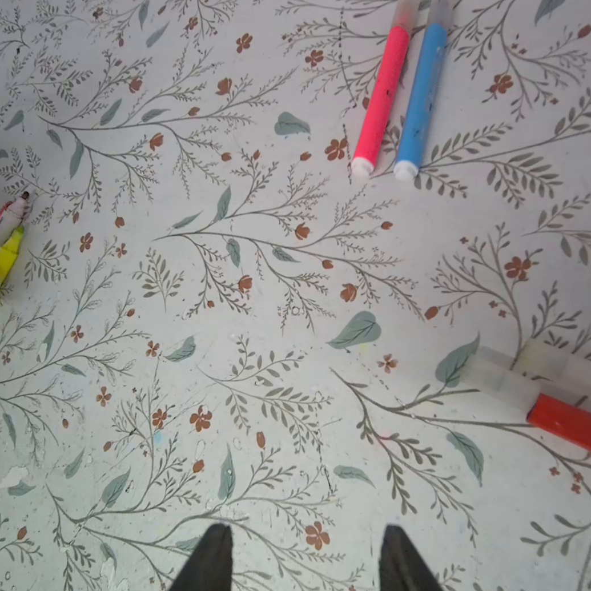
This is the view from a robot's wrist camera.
For a straight-on approach to the pink pen at column 381, row 96, shift the end effector 5 cm right and 10 cm up.
The gap between the jaw tips and the red cap is about 15 cm.
Lining my fingers up with the blue pen at column 419, row 96 takes a sideways move of 8 cm right.
